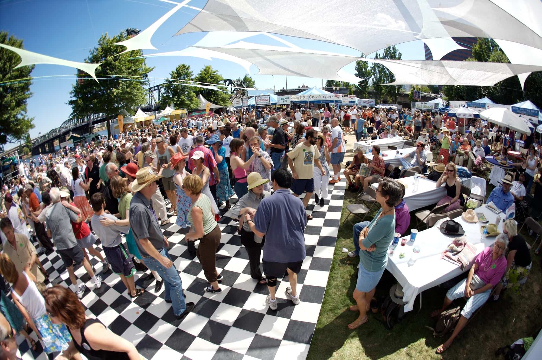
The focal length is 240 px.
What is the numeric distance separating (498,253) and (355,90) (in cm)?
5022

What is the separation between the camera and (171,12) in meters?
3.45

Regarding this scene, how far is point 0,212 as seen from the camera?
3.71 m

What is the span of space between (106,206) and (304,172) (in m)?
3.60

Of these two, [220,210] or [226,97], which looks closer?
[220,210]

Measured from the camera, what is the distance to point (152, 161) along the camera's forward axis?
5.02 meters

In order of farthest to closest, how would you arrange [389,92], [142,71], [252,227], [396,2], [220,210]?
[389,92], [142,71], [220,210], [396,2], [252,227]

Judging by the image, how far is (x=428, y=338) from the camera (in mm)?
2473

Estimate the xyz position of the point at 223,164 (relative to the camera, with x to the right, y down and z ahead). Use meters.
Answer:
(-0.96, -0.32, 4.90)

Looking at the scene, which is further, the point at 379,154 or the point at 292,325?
the point at 379,154

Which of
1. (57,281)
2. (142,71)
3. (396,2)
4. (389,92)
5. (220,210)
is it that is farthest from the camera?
(389,92)

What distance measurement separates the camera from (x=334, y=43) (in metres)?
4.34

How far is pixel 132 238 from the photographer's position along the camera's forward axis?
2762mm

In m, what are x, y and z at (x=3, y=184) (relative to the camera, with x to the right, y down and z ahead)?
(-4.43, 0.08, 4.05)

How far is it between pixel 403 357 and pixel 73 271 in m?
4.11

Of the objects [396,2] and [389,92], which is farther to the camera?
[389,92]

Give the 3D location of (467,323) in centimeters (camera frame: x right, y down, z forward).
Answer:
(212, 154, 263)

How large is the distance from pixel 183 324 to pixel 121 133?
17613mm

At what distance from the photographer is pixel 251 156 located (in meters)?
3.98

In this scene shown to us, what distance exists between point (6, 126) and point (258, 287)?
4.17 metres

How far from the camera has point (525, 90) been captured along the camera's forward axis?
17.2 m

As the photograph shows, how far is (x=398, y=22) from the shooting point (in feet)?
10.6

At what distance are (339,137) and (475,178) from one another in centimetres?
286
